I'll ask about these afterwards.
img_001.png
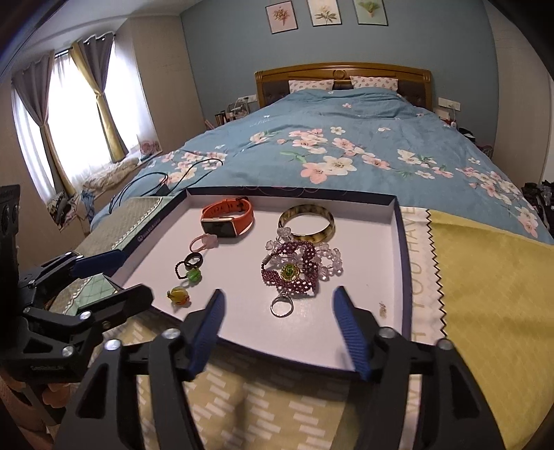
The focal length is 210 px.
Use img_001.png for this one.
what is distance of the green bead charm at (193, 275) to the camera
Roughly 199 mm
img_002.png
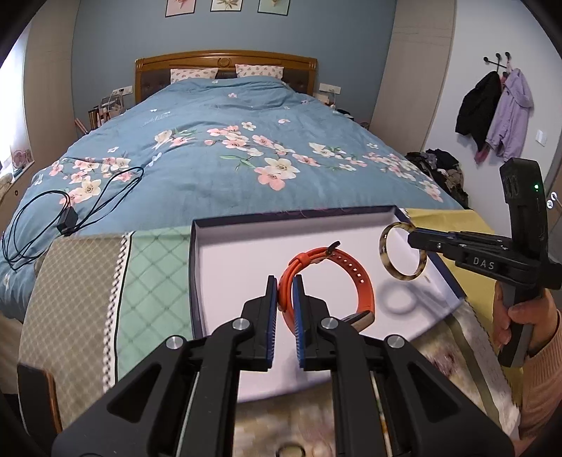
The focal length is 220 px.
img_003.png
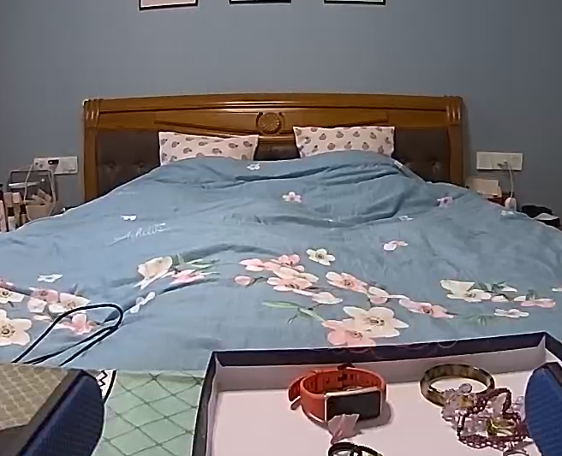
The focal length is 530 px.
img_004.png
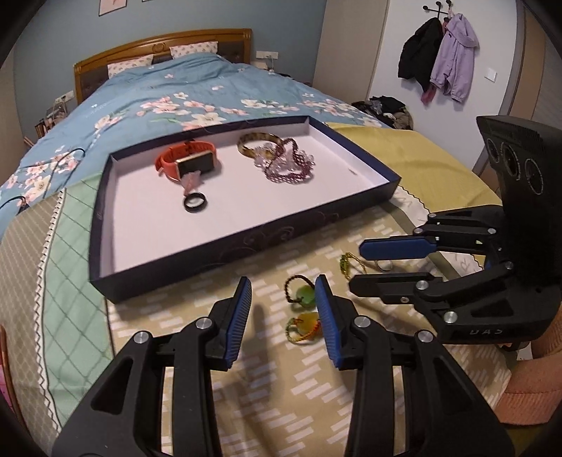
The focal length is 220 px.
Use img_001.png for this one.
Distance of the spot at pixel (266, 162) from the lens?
Roughly 518 mm
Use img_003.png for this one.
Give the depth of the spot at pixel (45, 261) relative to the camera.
Roughly 1159 mm
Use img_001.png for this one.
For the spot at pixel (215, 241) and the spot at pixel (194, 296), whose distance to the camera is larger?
The spot at pixel (215, 241)
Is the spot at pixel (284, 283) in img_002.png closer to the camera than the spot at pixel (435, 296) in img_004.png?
No
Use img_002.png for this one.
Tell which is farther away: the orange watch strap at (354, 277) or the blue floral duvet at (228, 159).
The blue floral duvet
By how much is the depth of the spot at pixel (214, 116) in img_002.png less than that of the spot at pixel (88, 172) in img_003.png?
1636 mm
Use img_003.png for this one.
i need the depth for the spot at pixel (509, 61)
Roughly 2383 mm
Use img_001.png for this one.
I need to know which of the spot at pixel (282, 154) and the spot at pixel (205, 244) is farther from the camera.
The spot at pixel (282, 154)
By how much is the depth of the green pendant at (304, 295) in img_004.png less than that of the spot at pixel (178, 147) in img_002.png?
407 mm
